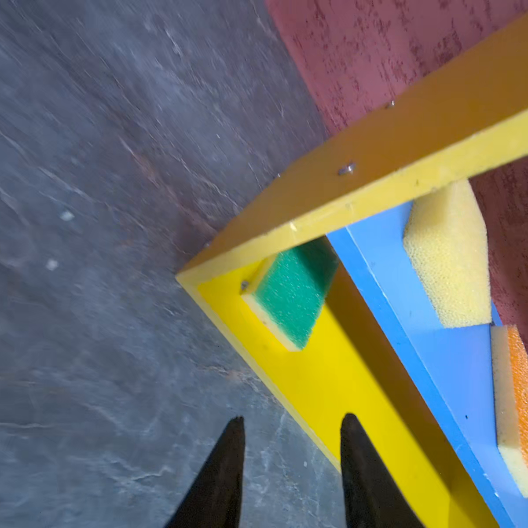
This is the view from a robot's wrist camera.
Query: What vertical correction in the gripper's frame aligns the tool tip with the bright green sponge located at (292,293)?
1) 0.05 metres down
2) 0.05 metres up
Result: 1
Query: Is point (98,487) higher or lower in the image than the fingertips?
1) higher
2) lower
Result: 2
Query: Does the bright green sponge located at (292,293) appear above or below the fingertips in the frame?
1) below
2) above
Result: 2
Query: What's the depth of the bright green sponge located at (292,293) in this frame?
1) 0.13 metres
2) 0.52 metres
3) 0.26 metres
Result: 3
